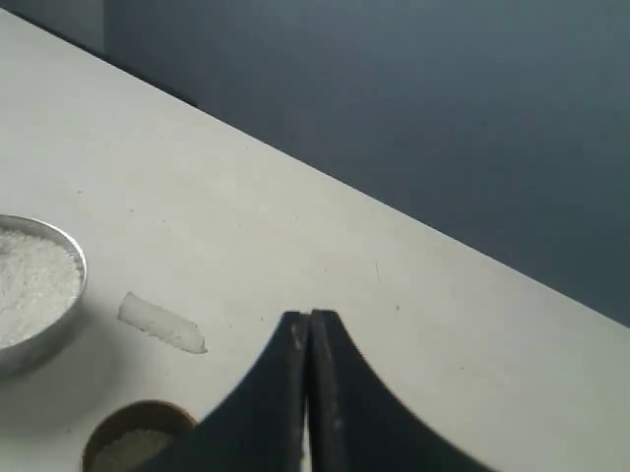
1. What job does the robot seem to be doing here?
Possibly scooping or moving grainy material
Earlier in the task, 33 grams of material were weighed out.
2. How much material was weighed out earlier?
33 grams
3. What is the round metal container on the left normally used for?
It is normally used for holding or mixing food and other loose materials.
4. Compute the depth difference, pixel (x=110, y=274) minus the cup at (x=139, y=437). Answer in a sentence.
Depth difference is 0.149 metres.
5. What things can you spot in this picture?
Metal bowl, brown round container, tape-like strip, table, dark gripper
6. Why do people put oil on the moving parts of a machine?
Oil reduces friction, so the parts move smoothly and wear out more slowly.
